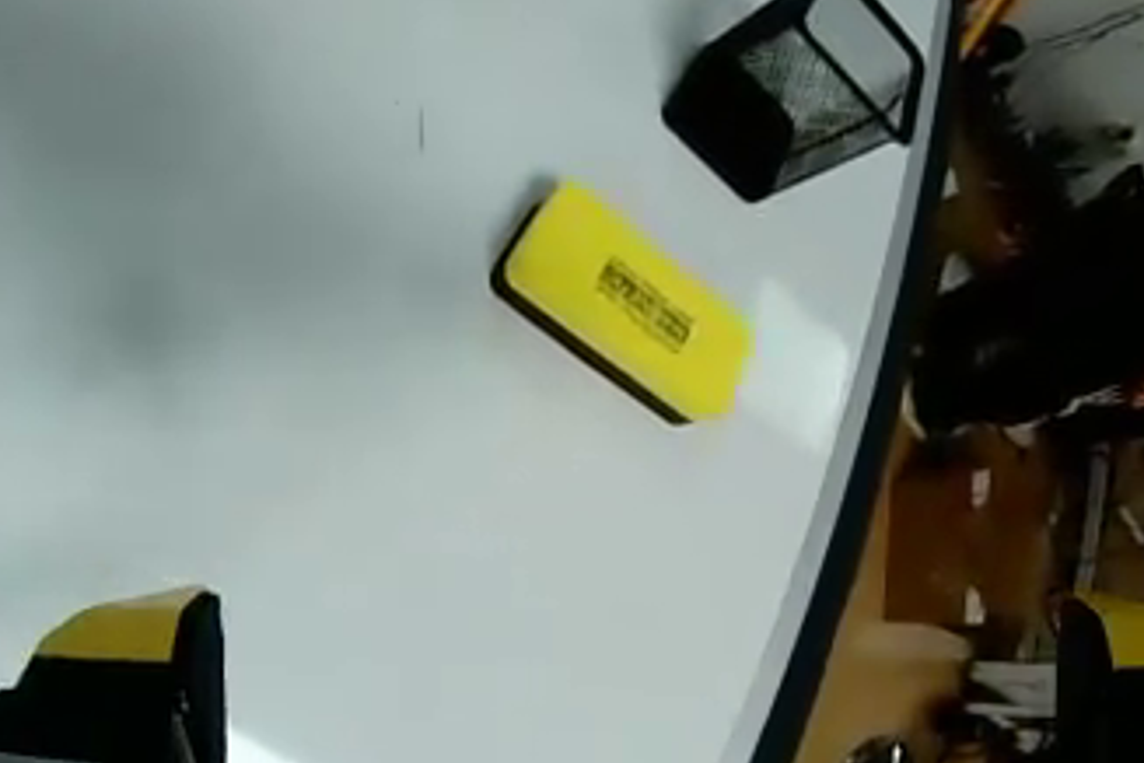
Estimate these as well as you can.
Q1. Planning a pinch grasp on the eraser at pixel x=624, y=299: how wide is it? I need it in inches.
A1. 2.2in

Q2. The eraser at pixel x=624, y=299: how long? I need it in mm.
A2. 112mm

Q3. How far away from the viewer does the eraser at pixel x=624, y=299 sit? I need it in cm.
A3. 28.9cm

